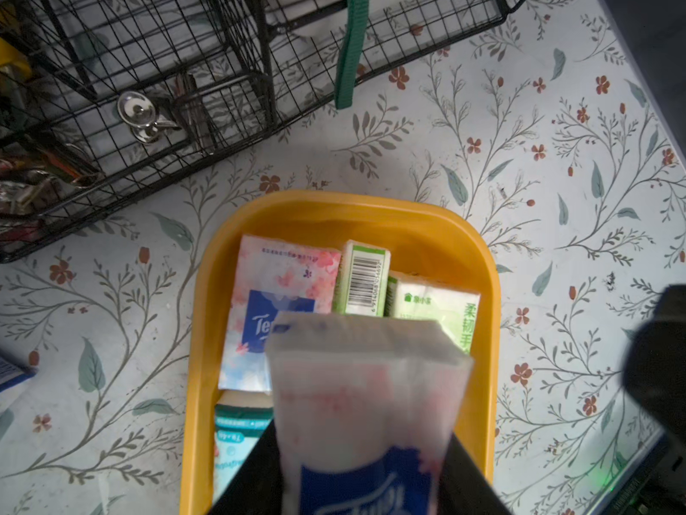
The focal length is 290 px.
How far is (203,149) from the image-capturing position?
197 mm

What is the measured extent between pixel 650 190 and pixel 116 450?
479mm

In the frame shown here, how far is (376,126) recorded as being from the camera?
0.220 metres

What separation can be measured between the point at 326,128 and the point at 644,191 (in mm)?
303

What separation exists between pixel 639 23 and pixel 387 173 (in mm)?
286

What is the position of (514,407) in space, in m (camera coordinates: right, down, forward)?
(0.145, 0.118, 0.238)

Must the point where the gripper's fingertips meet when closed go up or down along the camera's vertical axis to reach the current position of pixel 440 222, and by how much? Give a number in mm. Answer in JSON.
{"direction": "up", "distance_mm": 68}

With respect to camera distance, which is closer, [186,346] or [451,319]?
[451,319]

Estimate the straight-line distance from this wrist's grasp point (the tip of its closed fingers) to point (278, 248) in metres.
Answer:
0.082

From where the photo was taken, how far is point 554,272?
24.6 centimetres

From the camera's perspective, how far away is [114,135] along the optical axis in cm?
18.8

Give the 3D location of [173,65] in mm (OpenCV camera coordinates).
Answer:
(-111, -118, 192)

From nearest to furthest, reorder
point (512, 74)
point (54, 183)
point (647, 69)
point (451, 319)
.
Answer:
point (451, 319), point (54, 183), point (512, 74), point (647, 69)

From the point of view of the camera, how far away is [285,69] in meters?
0.205

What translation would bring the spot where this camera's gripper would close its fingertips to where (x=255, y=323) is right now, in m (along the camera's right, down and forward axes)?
(-0.046, -0.020, 0.048)

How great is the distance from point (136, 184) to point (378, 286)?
16.9 cm

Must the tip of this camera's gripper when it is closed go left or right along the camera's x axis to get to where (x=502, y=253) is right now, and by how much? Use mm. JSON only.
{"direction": "right", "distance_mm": 132}

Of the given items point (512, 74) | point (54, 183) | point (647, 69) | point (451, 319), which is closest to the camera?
point (451, 319)

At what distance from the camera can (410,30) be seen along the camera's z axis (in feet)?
0.731

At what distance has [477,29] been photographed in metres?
0.233

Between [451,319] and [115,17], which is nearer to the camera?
[451,319]

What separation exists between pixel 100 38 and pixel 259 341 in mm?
205

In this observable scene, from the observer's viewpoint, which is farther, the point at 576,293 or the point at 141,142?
the point at 576,293

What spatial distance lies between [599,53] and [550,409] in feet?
0.996

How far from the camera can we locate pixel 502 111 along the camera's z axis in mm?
239

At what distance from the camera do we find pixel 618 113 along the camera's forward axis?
25.9cm

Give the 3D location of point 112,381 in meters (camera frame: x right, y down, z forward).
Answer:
(-0.148, 0.075, 0.190)
